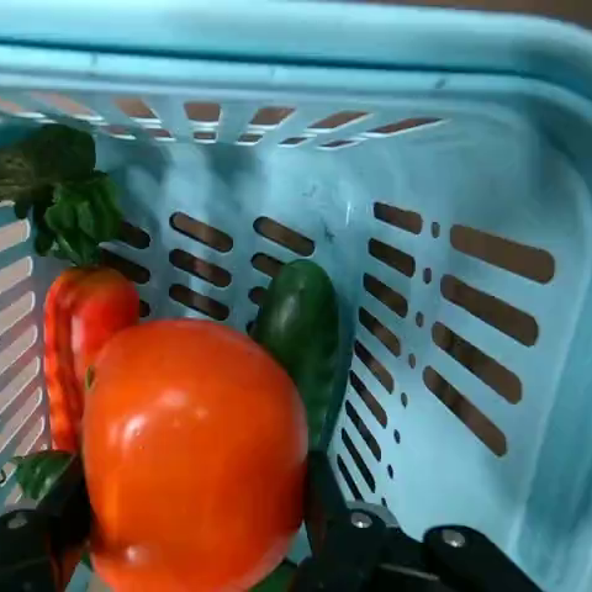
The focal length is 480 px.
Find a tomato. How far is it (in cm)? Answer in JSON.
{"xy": [196, 428], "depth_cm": 11.4}
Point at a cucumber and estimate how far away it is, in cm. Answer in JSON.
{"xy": [297, 321], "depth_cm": 21.7}
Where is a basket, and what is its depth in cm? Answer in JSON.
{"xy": [410, 151], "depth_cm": 15.5}
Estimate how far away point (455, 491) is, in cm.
15.3
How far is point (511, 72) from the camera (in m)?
0.078
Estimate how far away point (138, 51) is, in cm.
7.6
